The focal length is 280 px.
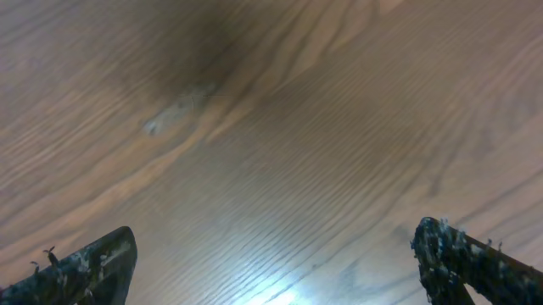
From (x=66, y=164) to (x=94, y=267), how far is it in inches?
9.60

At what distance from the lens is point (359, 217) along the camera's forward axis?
10.78 inches

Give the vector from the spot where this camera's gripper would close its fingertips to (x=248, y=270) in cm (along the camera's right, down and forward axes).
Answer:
(-2.0, 8.1, 17.0)

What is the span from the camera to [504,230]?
27.9 cm

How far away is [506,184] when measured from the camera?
0.28m

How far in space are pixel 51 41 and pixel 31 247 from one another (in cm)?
20.1

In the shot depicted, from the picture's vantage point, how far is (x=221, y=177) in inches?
10.64

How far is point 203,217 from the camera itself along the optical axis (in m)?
0.27

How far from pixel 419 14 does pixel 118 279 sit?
1.143 feet

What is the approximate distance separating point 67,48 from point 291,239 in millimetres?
293

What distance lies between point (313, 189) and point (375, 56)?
153mm

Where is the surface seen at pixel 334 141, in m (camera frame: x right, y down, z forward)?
(0.066, -0.010, 0.278)

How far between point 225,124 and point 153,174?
8.5 cm

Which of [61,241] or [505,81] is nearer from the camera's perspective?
[61,241]

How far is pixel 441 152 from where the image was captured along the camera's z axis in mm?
282

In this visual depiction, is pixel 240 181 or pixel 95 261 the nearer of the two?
pixel 95 261

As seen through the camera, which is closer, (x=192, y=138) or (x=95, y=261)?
(x=95, y=261)

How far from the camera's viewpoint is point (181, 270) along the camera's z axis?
0.26m

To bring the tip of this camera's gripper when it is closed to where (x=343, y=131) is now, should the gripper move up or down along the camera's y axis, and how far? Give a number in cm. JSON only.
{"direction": "up", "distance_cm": 5.5}

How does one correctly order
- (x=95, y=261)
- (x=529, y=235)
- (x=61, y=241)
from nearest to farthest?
(x=95, y=261) < (x=61, y=241) < (x=529, y=235)

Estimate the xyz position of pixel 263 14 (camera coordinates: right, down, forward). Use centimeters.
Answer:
(-0.6, -14.2, 28.4)

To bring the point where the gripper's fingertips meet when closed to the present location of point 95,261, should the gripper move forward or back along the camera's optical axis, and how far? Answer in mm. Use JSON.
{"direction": "back", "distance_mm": 22}

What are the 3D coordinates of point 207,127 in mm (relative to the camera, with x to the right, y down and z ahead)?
(-61, -24, 273)

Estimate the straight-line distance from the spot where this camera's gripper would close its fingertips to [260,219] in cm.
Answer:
17.8

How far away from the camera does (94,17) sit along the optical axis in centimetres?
27.6

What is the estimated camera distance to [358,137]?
0.28 m

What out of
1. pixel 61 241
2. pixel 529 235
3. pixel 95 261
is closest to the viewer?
pixel 95 261
